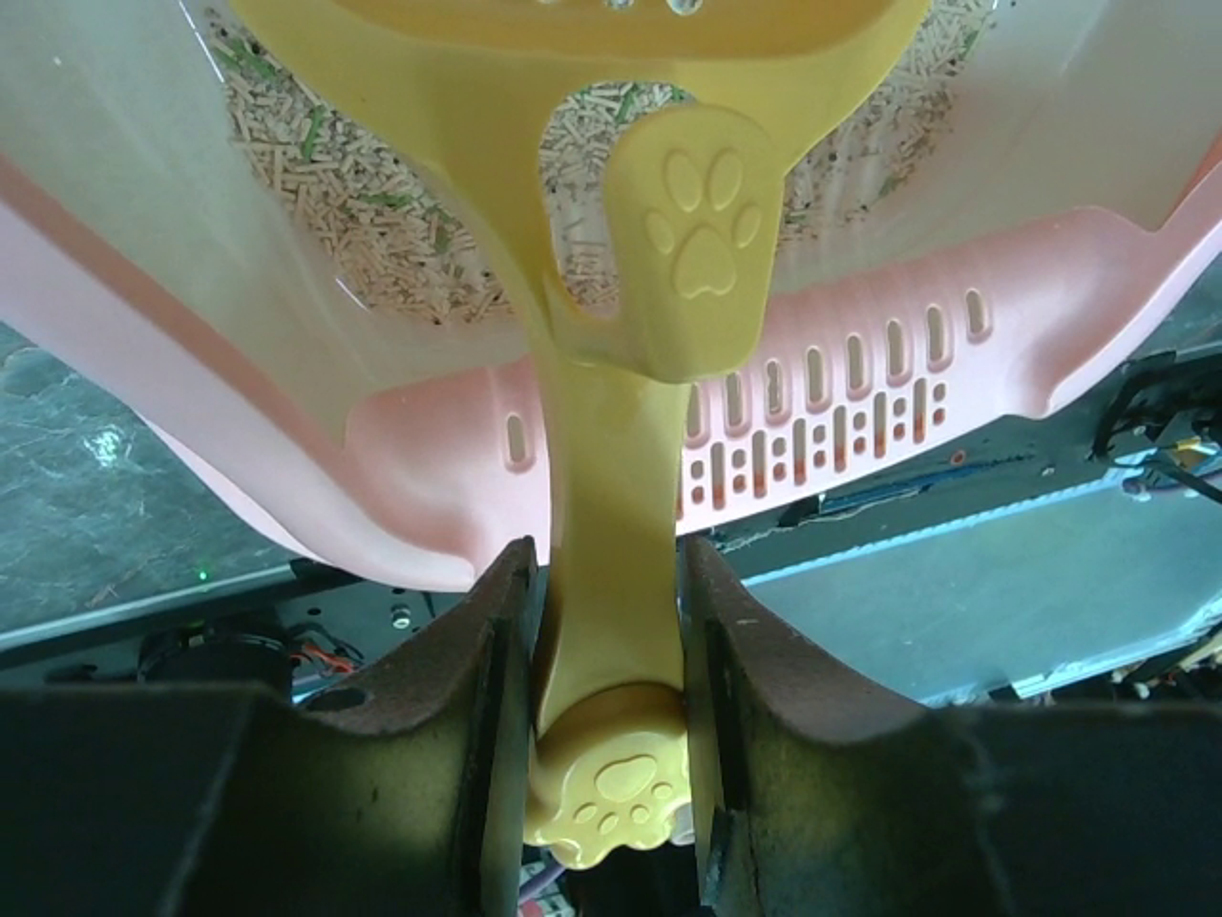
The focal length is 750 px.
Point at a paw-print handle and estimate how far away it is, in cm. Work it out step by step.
Position in the image: (694, 190)
Opposite edges: (672, 380), (702, 105)
Size in pixels = √((702 - 672)² + (380 - 105)²) = 277 px
Real size ≈ 3.1 cm
Distance = focal length · real size / size in pixels = 750 · 3.1 / 277 = 8.4 cm
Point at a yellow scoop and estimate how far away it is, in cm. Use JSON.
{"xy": [461, 81], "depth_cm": 8.2}
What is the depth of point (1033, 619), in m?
0.68
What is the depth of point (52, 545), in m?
0.29
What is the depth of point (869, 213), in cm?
28.1
